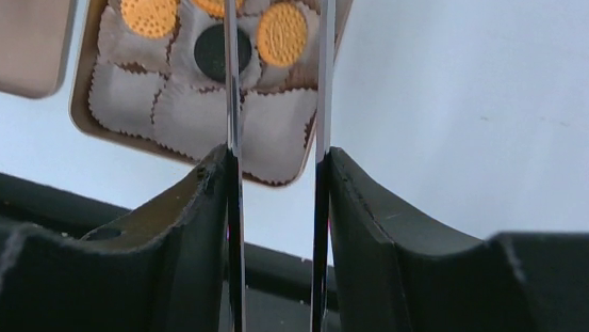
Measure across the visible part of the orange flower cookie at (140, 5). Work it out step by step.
True size ≈ 4.5 cm
Edges: (120, 3), (176, 11)
Size in the image = √((176 − 120)² + (11 − 3)²) = 57 px
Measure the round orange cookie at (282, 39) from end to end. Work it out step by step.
True size ≈ 4.7 cm
Edges: (282, 3), (282, 66)
Size in the image = 66 − 3 = 63 px
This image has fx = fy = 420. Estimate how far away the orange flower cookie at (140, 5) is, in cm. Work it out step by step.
Distance = focal length × true size ÷ size in the image = 420 × 4.5 ÷ 57 = 33.2 cm
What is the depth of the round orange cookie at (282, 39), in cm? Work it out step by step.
Distance = focal length × true size ÷ size in the image = 420 × 4.7 ÷ 63 = 31.3 cm
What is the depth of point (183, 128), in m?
0.35
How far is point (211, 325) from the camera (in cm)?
10.1
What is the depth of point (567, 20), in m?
0.33
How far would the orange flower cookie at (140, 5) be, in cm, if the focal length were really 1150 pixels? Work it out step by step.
Distance = focal length × true size ÷ size in the image = 1150 × 4.5 ÷ 57 = 90.8 cm
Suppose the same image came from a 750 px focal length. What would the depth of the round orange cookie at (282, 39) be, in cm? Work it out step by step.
Distance = focal length × true size ÷ size in the image = 750 × 4.7 ÷ 63 = 56.0 cm
